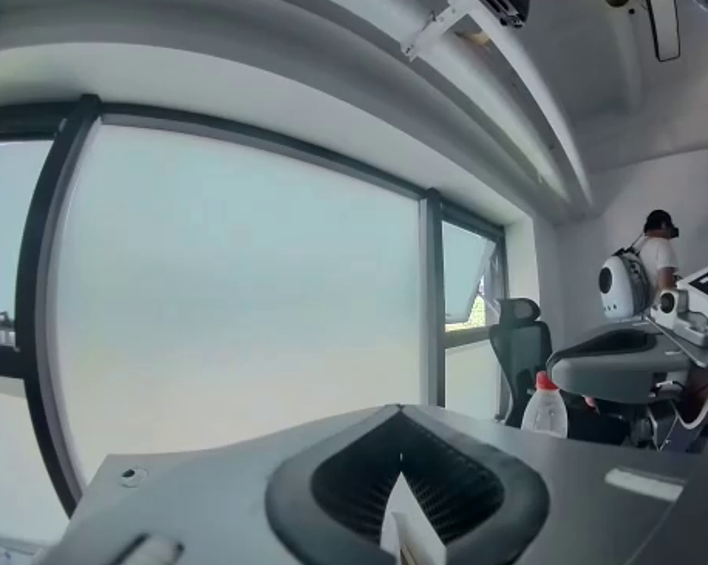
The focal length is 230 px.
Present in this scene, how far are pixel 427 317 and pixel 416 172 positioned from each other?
2.633ft

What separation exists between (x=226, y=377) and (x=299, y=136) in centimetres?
100.5

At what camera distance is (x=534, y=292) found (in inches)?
58.91

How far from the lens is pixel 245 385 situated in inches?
32.46

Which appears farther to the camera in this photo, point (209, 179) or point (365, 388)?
point (365, 388)

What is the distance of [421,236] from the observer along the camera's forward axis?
133.9cm

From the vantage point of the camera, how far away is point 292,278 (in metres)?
0.969

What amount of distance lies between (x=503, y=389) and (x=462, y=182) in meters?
1.670

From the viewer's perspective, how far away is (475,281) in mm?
1746

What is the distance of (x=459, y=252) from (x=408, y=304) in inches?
28.73

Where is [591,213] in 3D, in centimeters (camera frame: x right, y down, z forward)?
(239.4, -77.3, 161.2)

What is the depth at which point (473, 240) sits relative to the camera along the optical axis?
174.6cm

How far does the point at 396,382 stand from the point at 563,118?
1.656m

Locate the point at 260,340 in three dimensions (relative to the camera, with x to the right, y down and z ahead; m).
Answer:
(-0.362, 0.217, 0.875)

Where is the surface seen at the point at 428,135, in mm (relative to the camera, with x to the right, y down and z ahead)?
(321, -693, 947)

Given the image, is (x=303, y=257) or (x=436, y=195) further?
(x=436, y=195)

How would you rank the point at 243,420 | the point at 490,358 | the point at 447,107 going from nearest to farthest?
1. the point at 243,420
2. the point at 447,107
3. the point at 490,358

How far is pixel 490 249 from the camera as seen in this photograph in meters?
1.786

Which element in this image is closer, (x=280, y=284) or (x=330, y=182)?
(x=280, y=284)

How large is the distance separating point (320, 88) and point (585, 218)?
109.84 inches

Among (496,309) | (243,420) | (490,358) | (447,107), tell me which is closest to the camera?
(243,420)

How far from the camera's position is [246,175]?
0.913 m

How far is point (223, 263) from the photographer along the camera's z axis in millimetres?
842
